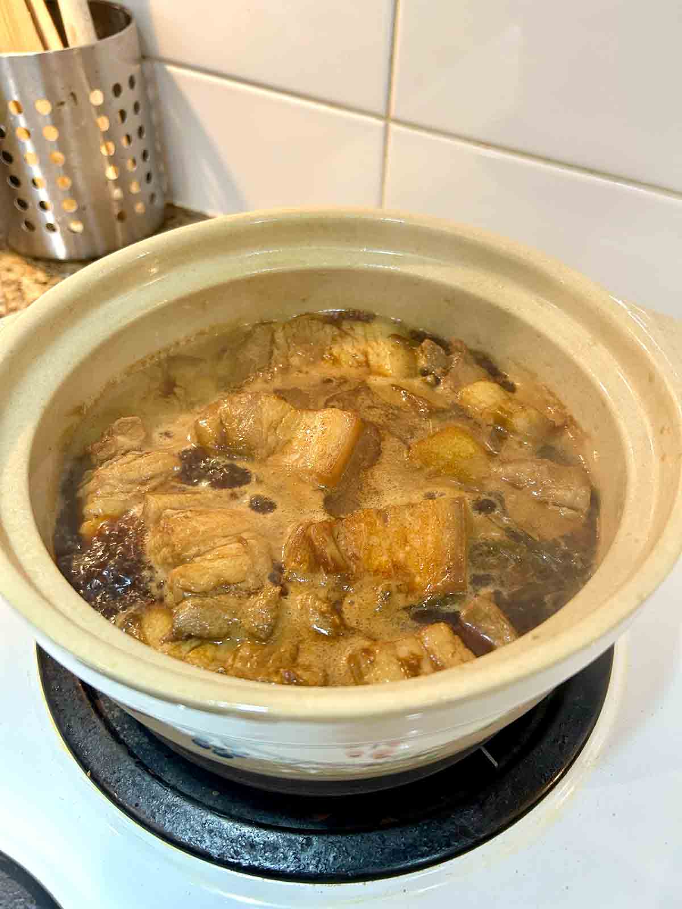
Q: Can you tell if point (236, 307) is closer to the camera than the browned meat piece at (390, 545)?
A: No.
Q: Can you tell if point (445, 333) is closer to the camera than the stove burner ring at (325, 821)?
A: No.
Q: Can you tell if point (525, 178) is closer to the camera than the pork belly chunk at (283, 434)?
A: No.
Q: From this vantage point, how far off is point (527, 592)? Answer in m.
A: 0.399 metres.
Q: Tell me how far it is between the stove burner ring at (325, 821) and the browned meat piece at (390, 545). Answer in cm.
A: 9.9 centimetres.
